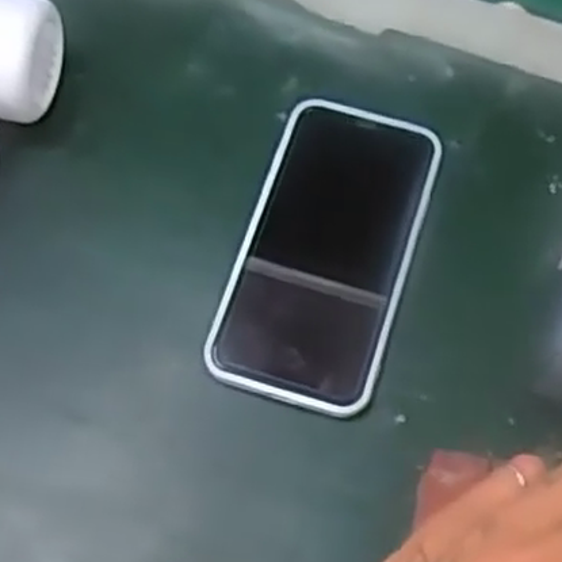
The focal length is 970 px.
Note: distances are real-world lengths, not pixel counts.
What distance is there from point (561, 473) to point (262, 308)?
0.15 meters

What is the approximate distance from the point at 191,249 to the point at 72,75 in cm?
11.3

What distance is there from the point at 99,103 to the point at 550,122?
0.22 meters

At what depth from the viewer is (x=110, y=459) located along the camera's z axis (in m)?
0.40

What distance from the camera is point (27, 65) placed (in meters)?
0.43

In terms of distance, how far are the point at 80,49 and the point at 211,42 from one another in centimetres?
6.4

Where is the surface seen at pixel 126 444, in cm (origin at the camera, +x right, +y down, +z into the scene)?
(-6.3, 6.7, 40.2)

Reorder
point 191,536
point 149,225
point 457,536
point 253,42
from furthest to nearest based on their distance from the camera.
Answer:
point 253,42
point 149,225
point 191,536
point 457,536

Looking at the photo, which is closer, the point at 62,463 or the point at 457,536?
the point at 457,536

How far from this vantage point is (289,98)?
47.1 centimetres

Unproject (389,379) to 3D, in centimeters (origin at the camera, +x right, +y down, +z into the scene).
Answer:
(4.7, 4.2, 41.5)

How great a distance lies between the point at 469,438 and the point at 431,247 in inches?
3.46

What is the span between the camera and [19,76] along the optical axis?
0.43 metres

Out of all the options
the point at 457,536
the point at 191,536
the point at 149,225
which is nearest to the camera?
the point at 457,536

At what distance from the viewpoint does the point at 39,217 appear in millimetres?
432

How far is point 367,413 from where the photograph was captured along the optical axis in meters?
0.41

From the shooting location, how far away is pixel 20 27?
0.42 metres

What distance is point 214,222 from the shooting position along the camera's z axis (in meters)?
0.44

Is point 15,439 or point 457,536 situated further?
point 15,439

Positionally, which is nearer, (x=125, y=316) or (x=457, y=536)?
(x=457, y=536)

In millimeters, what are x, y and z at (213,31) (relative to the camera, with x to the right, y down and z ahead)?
(-34, -125, 484)

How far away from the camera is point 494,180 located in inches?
18.09

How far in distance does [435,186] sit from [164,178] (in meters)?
0.13
